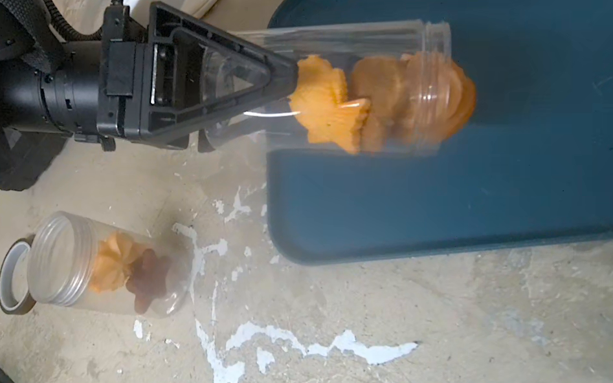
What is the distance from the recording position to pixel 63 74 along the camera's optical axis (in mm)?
232

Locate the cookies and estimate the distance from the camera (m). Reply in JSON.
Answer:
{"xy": [384, 98], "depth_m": 0.223}

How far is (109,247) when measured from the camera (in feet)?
0.991

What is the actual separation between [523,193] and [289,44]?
153 mm

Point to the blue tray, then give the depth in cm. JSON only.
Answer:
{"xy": [585, 71], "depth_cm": 28.3}

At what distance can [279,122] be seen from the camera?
0.749 feet

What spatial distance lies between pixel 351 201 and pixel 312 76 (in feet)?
0.395

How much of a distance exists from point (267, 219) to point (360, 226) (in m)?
0.069

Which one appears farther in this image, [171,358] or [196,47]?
[171,358]

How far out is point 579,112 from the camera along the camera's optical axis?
0.915 feet

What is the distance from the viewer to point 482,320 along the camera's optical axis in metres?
0.276

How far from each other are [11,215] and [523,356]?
0.612m

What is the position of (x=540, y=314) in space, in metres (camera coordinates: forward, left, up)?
(0.266, -0.116, -0.060)

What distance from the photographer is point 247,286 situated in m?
0.349

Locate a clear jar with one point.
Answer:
(371, 37)

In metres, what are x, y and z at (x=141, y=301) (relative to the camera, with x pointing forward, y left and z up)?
(0.338, 0.136, -0.085)

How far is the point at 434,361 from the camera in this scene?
0.280 metres

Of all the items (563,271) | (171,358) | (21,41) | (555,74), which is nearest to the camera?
(21,41)

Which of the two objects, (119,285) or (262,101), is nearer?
(262,101)

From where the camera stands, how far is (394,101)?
0.729 feet
